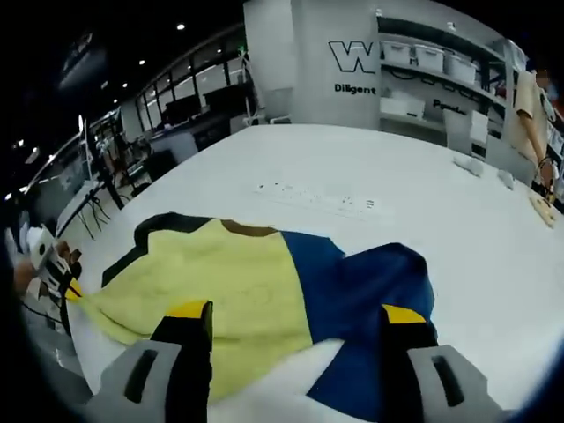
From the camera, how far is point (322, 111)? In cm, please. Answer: Approximately 217.6 cm.
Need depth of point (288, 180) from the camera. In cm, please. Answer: Approximately 41.1 cm.
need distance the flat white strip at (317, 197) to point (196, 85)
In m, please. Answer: Approximately 4.503 m.
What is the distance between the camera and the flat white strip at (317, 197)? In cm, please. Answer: Approximately 35.0 cm.
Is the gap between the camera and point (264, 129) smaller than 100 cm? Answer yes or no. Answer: Yes.
